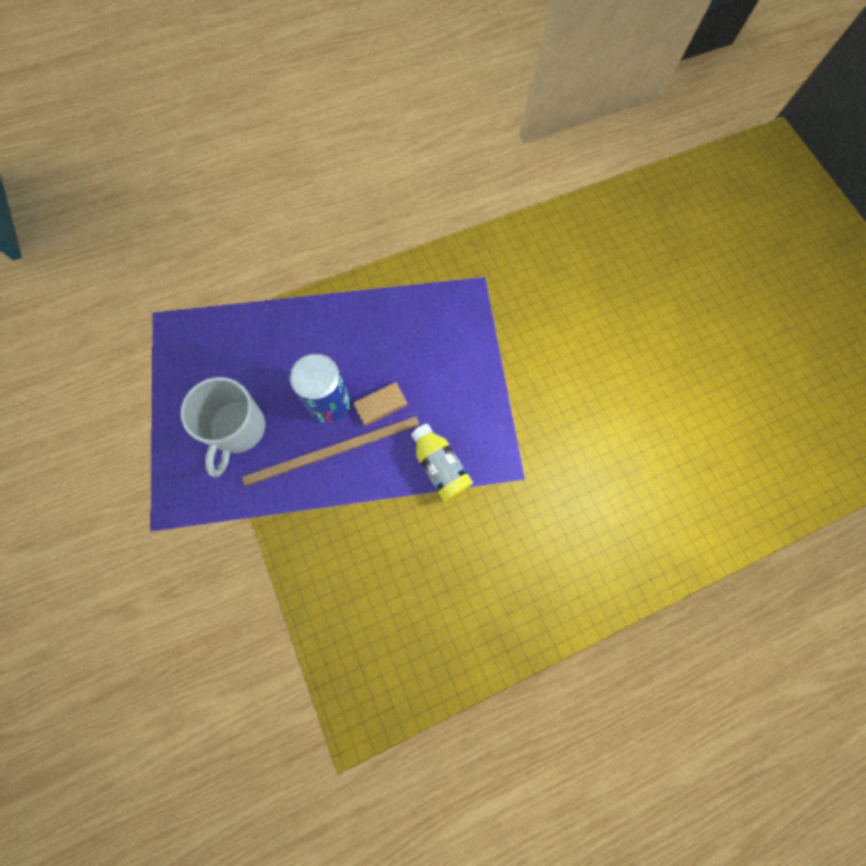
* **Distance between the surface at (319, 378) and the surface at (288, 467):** 16.4cm
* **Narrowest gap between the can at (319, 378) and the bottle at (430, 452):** 11.0cm
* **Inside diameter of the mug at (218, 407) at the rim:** 8.8cm
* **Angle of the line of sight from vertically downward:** 16°
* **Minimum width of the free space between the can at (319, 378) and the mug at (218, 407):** 6.4cm
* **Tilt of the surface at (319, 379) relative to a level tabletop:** 0°
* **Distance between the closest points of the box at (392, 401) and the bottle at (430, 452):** 5.2cm
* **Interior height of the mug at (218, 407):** 7.8cm
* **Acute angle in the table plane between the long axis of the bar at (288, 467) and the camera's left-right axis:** 21°
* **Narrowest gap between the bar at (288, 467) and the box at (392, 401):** 1.4cm
